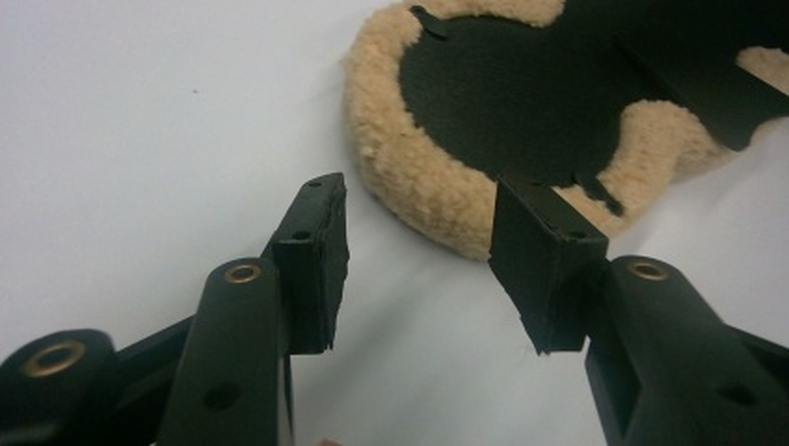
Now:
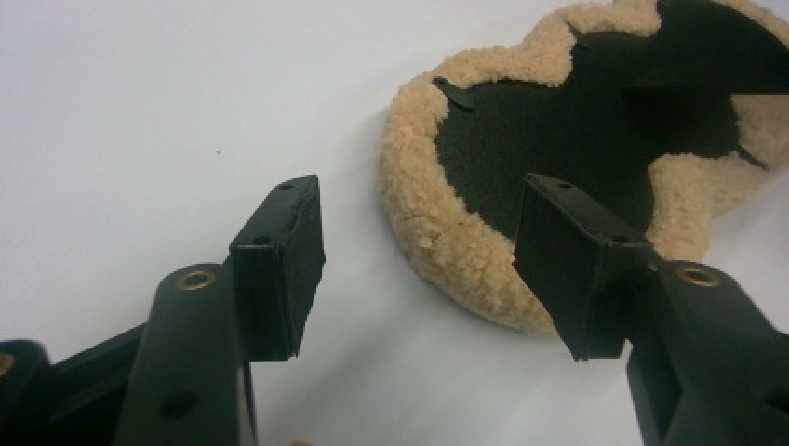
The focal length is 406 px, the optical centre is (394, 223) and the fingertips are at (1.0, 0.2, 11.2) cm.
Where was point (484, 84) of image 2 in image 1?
[464, 17]
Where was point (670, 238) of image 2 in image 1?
[622, 176]
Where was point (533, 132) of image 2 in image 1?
[509, 66]
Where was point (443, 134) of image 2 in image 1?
[409, 57]
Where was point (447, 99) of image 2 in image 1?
[422, 27]
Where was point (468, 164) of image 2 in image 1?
[437, 92]
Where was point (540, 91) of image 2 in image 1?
[522, 30]
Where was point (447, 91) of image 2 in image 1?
[423, 20]
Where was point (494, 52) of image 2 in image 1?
out of view
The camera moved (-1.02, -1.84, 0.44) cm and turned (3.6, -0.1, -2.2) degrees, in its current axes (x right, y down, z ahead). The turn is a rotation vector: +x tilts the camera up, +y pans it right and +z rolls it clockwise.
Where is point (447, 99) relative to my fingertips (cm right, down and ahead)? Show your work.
In image 1: (422, 27)
Lens distortion: small
Corrected for the turn = (422, 27) rotated by (-3.6, 0.1, 2.2) degrees = (429, 59)
Shift in y = 59 - 99 = -40 px
Pixels from centre = 59 - 223 = -164 px
Depth = (focal length × move down - pixels from centre × move ahead) / shift = (406 × (-1.84) - (-164) × 0.44) / (-40) = (-747.04 - (-72.16)) / (-40) = -674.88 / (-40) = 16.9 cm
Right of the camera = (x - centre x) × depth / focal length = (447 - 394) × 16.9 / 406 = 2.2 cm
Down from the camera = (y - centre y) × depth / focal length = (99 - 223) × 16.9 / 406 = -5.2 cm
Offset = (right, down, depth) - fingertips = (2.2, -5.2, 16.9) - (1.0, 0.2, 11.2) = (1.2, -5.4, 5.7) cm
Between the fingers? no
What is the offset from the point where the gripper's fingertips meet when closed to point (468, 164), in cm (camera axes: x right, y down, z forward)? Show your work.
In image 1: (437, 92)
Lens distortion: small
Corrected for the turn = (437, 92) rotated by (-3.6, 0.1, 2.2) degrees = (441, 121)
Shift in y = 121 - 164 = -43 px
Pixels from centre = 121 - 223 = -102 px
Depth = (focal length × move down - pixels from centre × move ahead) / shift = (406 × (-1.84) - (-102) × 0.44) / (-43) = (-747.04 - (-44.88)) / (-43) = -702.16 / (-43) = 16.3 cm
Right of the camera = (x - centre x) × depth / focal length = (468 - 394) × 16.3 / 406 = 3.0 cm
Down from the camera = (y - centre y) × depth / focal length = (164 - 223) × 16.3 / 406 = -2.4 cm
Offset = (right, down, depth) - fingertips = (3.0, -2.4, 16.3) - (1.0, 0.2, 11.2) = (2.0, -2.6, 5.1) cm
Between the fingers? no
